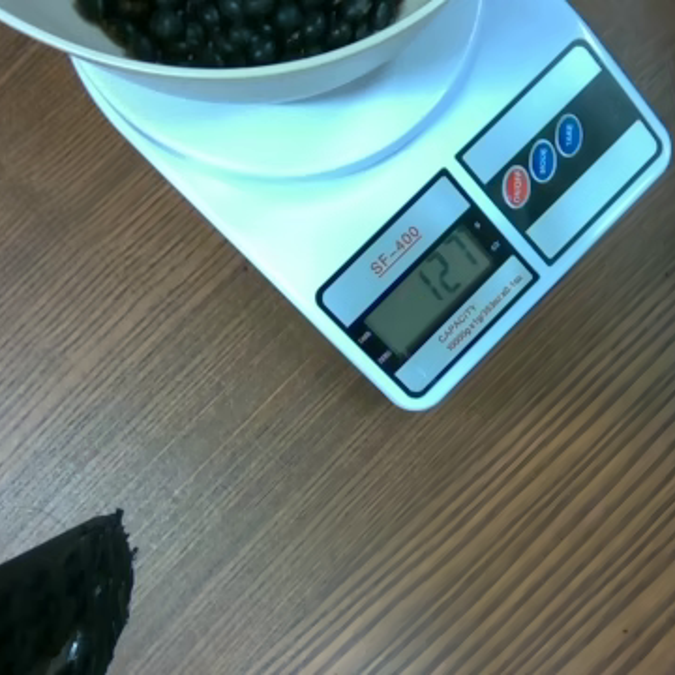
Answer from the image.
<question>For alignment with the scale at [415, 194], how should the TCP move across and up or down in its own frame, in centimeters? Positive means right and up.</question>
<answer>-0.4, +2.2</answer>
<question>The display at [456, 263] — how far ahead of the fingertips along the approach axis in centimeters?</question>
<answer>14.6</answer>
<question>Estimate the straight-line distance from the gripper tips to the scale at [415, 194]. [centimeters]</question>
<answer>15.3</answer>
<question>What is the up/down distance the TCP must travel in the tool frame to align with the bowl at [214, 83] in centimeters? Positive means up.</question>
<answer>+6.4</answer>
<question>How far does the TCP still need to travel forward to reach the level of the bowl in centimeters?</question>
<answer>7.6</answer>
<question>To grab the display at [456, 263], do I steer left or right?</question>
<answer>right</answer>
